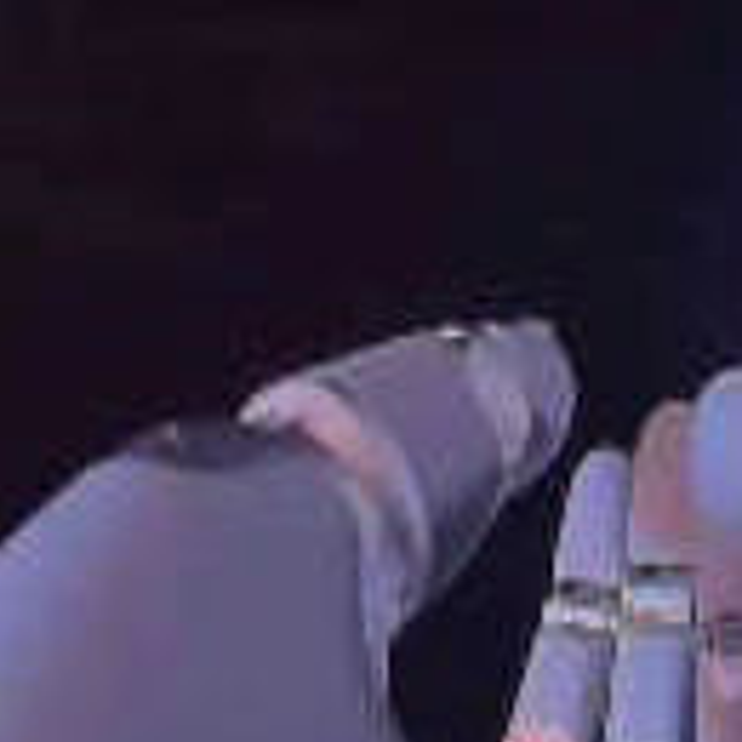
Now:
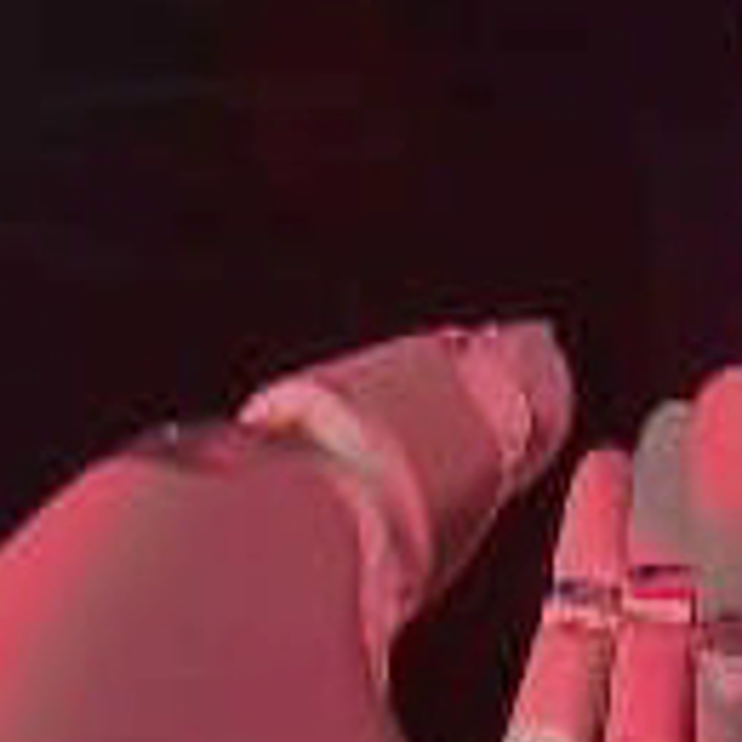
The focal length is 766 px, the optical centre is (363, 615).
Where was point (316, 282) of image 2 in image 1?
[339, 225]
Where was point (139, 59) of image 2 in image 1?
[149, 13]
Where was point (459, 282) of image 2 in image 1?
[489, 218]
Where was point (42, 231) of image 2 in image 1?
[54, 192]
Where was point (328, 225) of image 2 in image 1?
[350, 166]
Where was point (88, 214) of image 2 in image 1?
[101, 171]
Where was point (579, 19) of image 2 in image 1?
out of view
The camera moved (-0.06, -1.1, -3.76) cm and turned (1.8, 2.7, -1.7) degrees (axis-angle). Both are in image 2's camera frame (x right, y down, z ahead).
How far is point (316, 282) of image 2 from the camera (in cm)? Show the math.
Match in image 1: (339, 225)
Lens distortion: too large to triangulate
Depth by eye ≈ 79.7 cm
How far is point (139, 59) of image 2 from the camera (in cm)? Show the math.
Match in image 1: (149, 13)
Lens distortion: too large to triangulate
Depth by eye ≈ 90.9 cm
